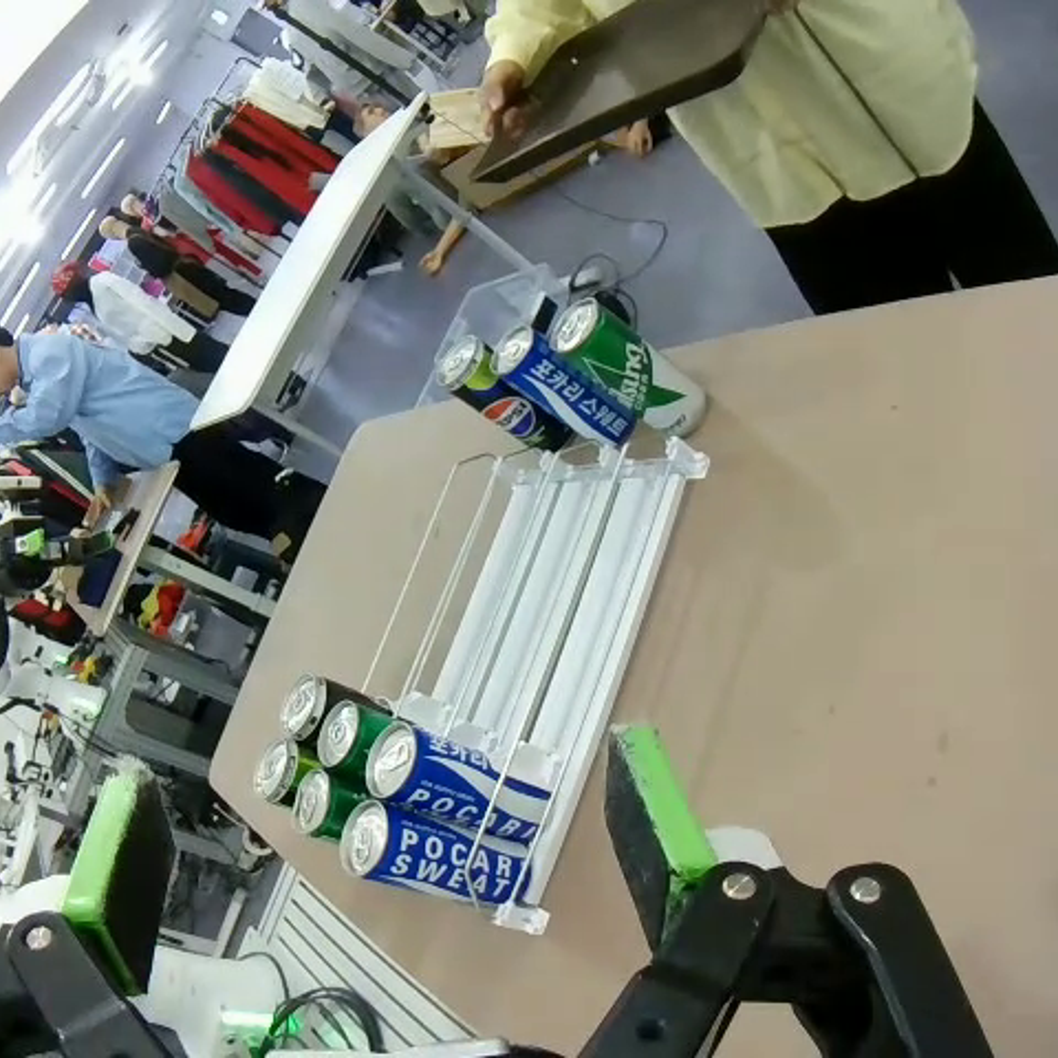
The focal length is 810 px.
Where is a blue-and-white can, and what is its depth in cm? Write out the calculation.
Location: (525, 362)
Endpoints: (501, 341), (626, 438)
Size in pixels = sqrt((626 - 501)^2 + (438 - 341)^2) = 158 px
True size ≈ 13.6 cm
Distance = focal length * true size / size in pixels = 810 * 13.6 / 158 = 69.7 cm
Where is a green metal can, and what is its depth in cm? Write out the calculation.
Location: (355, 726)
Endpoints: (334, 772), (365, 706)
Size in pixels = sqrt((365 - 334)^2 + (772 - 706)^2) = 73 px
True size ≈ 5.3 cm
Distance = focal length * true size / size in pixels = 810 * 5.3 / 73 = 58.8 cm
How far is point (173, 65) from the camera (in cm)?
400.3
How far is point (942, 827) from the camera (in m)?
0.342
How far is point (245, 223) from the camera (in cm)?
373.9
